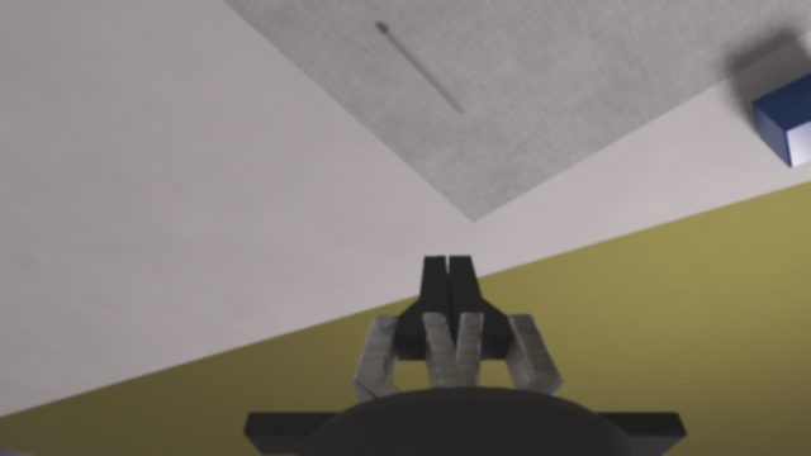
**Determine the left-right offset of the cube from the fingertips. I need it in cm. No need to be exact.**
20 centimetres to the right.

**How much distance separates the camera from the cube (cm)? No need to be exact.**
23 centimetres.

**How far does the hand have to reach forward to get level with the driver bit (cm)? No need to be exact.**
14 centimetres.

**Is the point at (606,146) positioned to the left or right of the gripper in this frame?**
Right.

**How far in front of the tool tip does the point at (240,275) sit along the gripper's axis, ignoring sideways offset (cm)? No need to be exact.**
14 centimetres.

